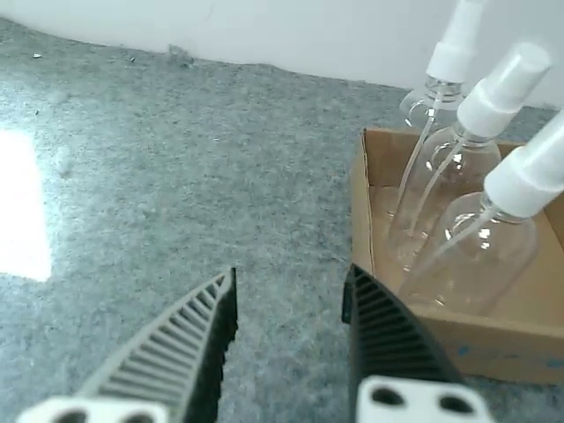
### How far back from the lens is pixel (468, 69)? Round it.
approx. 22 centimeters

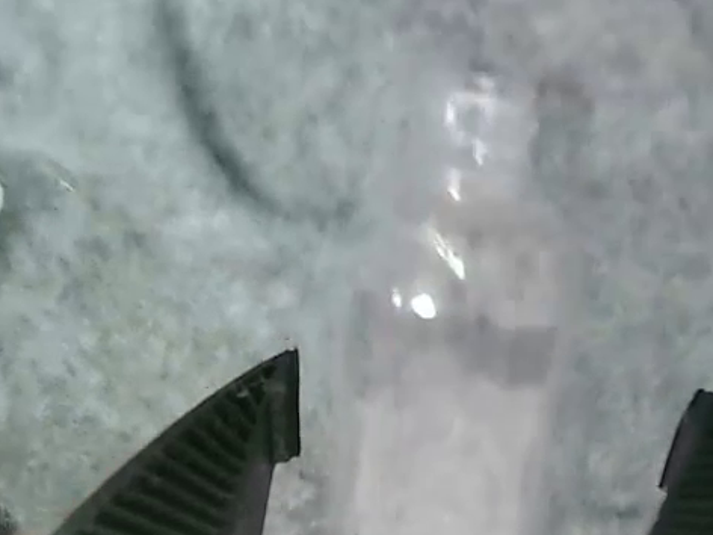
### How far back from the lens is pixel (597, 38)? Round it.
approx. 12 centimeters

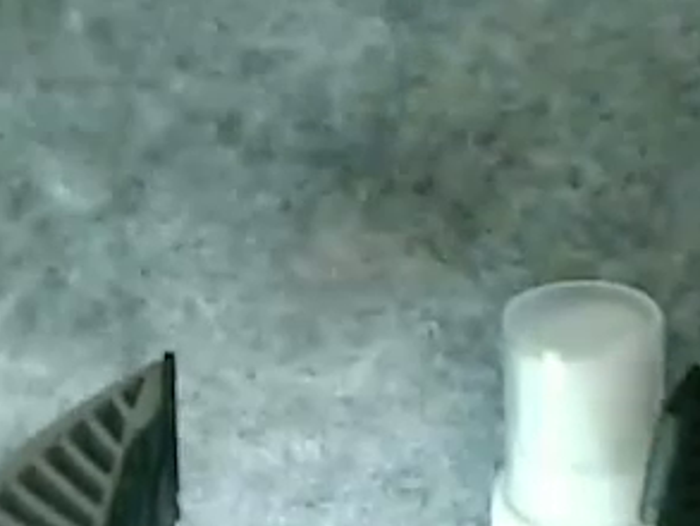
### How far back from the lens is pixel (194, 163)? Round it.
approx. 12 centimeters

